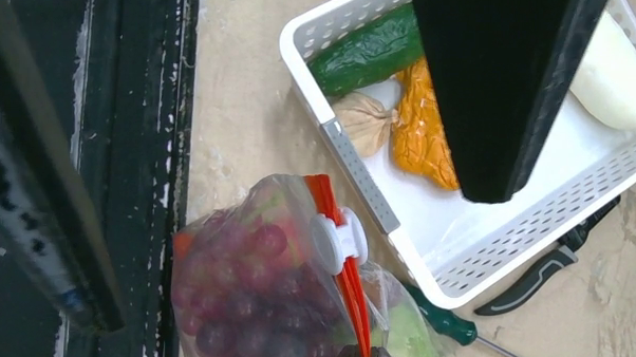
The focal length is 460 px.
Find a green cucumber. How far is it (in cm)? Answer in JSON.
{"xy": [379, 49], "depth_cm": 33.1}
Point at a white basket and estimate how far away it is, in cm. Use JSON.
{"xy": [463, 241], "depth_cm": 38.3}
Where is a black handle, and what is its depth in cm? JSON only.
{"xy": [560, 257], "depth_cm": 39.8}
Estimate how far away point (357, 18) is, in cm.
31.9
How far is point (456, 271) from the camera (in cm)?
35.3
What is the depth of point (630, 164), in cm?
35.9
